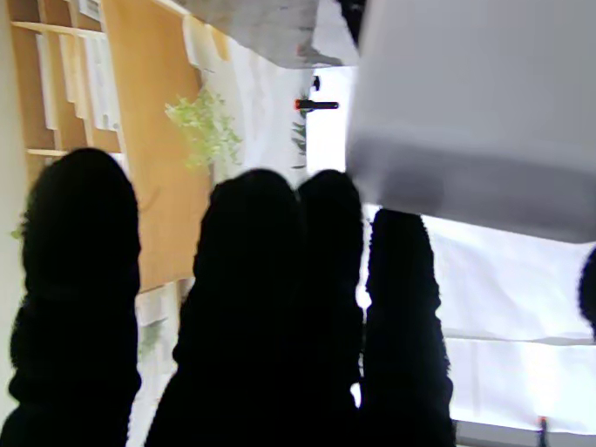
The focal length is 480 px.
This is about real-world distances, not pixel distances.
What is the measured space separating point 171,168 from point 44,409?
19.31 inches

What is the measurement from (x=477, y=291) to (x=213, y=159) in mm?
1330

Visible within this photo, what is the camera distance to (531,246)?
1651 millimetres

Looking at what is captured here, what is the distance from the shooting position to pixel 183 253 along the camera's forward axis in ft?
1.829

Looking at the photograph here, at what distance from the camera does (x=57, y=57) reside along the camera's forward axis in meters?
0.423

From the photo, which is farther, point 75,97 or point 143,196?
point 143,196

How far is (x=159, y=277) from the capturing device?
20.39 inches

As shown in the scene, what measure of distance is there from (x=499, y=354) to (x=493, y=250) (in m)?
0.367

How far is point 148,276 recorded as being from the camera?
19.75 inches

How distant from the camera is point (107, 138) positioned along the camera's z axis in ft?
1.517

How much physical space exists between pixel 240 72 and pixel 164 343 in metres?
0.434

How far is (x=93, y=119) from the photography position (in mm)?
450

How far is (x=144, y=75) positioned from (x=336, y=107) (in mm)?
568

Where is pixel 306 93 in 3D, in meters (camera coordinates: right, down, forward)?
(0.017, -0.275, 0.996)

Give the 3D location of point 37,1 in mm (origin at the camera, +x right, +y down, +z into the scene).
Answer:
(-233, -199, 412)

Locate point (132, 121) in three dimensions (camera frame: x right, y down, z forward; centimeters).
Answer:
(-17.5, -10.8, 49.8)

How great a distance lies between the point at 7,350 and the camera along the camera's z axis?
13.68 inches

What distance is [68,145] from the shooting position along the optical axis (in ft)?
1.371

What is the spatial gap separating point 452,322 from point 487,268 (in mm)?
227
